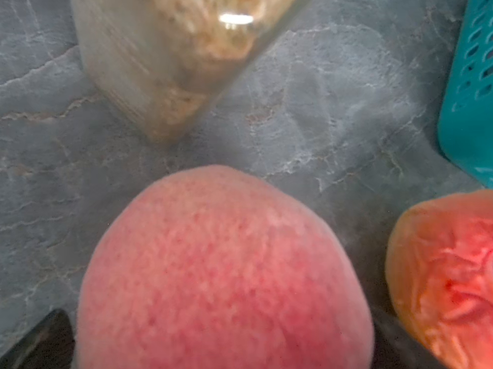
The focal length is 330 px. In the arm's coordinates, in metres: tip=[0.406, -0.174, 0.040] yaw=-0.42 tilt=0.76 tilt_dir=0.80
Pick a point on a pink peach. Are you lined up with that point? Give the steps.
Pink peach: pixel (220, 297)
Where the gripper would land, going straight down: (213, 322)
Gap right in the image ≈ -0.009 m (measured in the arm's xy plane; from this camera angle, the point appears right of the landing spot)
Gap up in the image ≈ 0.013 m
Image right, in the arm's axes = (cos(yaw), sin(yaw)) = (cos(-0.42), sin(-0.42)) = (0.913, -0.408)
Image up, in the arm's axes = (-sin(yaw), cos(yaw)) = (0.408, 0.913)
Move = gap right · image right + gap up · image up = -0.009 · (0.913, -0.408) + 0.013 · (0.408, 0.913) = (-0.003, 0.016) m
Goal = tip + move = (0.406, -0.174) + (-0.003, 0.016) = (0.403, -0.158) m
Length of the move = √((-0.003)² + 0.016²) = 0.016 m
Lined up (within 0.02 m)? 0.016 < 0.02, so yes
